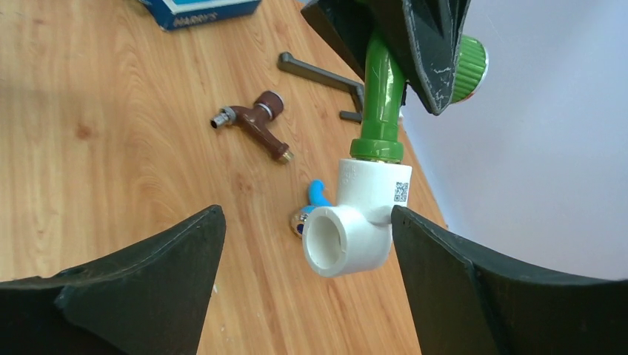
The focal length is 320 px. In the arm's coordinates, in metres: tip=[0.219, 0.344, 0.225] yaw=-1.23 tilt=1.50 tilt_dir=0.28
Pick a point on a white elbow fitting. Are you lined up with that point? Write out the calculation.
White elbow fitting: pixel (347, 231)
Spot straight below the gripper: (166, 298)
Gap right in the image ≈ 0.019 m
Gap up in the image ≈ -0.008 m, after correcting for the viewing angle (in raw pixels, the point is above the landing spot)
Image right, in the arm's axes = (cos(yaw), sin(yaw)) = (cos(-1.23), sin(-1.23)) = (0.334, -0.942)
Image up, in the arm's axes = (-sin(yaw), cos(yaw)) = (0.942, 0.334)
Move = gap right * image right + gap up * image up = 0.019 * (0.334, -0.942) + (-0.008) * (0.942, 0.334) = (-0.001, -0.021) m
Target = tip + move = (0.219, 0.344) + (-0.001, -0.021) = (0.218, 0.323) m
Distance to move = sqrt((-0.001)^2 + (-0.021)^2) = 0.021 m
Lined up (within 0.02 m)? 0.021 >= 0.02, so no
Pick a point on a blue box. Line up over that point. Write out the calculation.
Blue box: pixel (177, 14)
Spot straight below the gripper: (166, 298)
Gap right in the image ≈ -0.081 m, after correcting for the viewing angle (in raw pixels, the point is right of the landing spot)
Gap up in the image ≈ 0.329 m
Image right, in the arm's axes = (cos(yaw), sin(yaw)) = (cos(-1.23), sin(-1.23)) = (0.334, -0.942)
Image up, in the arm's axes = (-sin(yaw), cos(yaw)) = (0.942, 0.334)
Move = gap right * image right + gap up * image up = -0.081 * (0.334, -0.942) + 0.329 * (0.942, 0.334) = (0.283, 0.186) m
Target = tip + move = (0.219, 0.344) + (0.283, 0.186) = (0.502, 0.530) m
Distance to move = sqrt(0.283^2 + 0.186^2) = 0.339 m
Lined up already (within 0.02 m)? 0.339 >= 0.02, so no
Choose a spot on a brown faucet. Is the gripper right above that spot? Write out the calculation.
Brown faucet: pixel (252, 118)
Spot straight below the gripper: (166, 298)
Gap right in the image ≈ 0.043 m
Gap up in the image ≈ 0.224 m
Image right, in the arm's axes = (cos(yaw), sin(yaw)) = (cos(-1.23), sin(-1.23)) = (0.334, -0.942)
Image up, in the arm's axes = (-sin(yaw), cos(yaw)) = (0.942, 0.334)
Move = gap right * image right + gap up * image up = 0.043 * (0.334, -0.942) + 0.224 * (0.942, 0.334) = (0.225, 0.034) m
Target = tip + move = (0.219, 0.344) + (0.225, 0.034) = (0.444, 0.378) m
Distance to move = sqrt(0.225^2 + 0.034^2) = 0.228 m
Lined up (within 0.02 m)? 0.228 >= 0.02, so no
